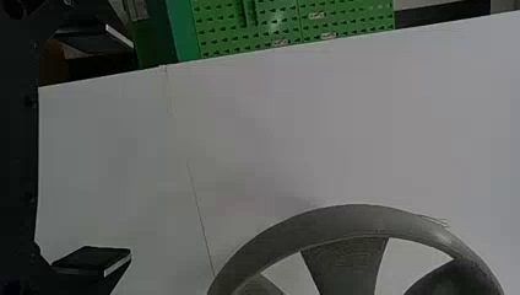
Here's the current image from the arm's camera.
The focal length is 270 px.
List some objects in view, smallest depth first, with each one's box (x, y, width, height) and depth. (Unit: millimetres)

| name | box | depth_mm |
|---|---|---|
| gray steering wheel | [207, 205, 297, 90] | 223 |
| green pegboard | [191, 0, 111, 58] | 1158 |

